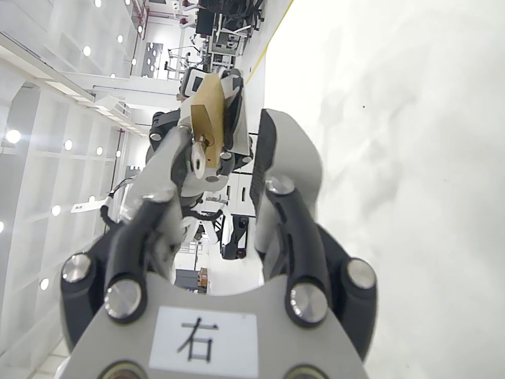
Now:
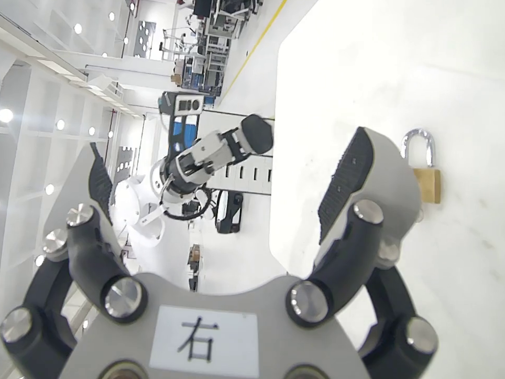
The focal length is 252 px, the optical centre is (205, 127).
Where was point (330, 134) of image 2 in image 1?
[333, 157]
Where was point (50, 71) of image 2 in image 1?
[58, 92]
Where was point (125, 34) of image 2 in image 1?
[133, 55]
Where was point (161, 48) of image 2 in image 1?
[166, 67]
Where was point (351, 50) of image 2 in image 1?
[358, 24]
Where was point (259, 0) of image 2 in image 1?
[260, 16]
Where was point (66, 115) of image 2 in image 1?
[74, 135]
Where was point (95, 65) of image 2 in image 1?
[102, 85]
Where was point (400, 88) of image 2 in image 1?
[459, 67]
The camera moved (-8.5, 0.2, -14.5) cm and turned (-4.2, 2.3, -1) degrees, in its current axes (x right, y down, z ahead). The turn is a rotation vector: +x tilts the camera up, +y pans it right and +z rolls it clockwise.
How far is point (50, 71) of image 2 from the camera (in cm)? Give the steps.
Same point in image 1: (58, 92)
Lens distortion: small
Without the rotation = (58, 92) rotated by (4.2, -2.3, 1) degrees = (43, 69)
Disparity in x = 43 - 50 = -7 px, too small to triangulate
Depth by eye ~ 404.4 cm
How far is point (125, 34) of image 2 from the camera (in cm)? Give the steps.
Same point in image 1: (133, 55)
Lens distortion: small
Without the rotation = (133, 55) rotated by (4.2, -2.3, 1) degrees = (121, 32)
Disparity in x = 121 - 125 = -4 px, too small to triangulate
Depth by eye ~ 584.7 cm
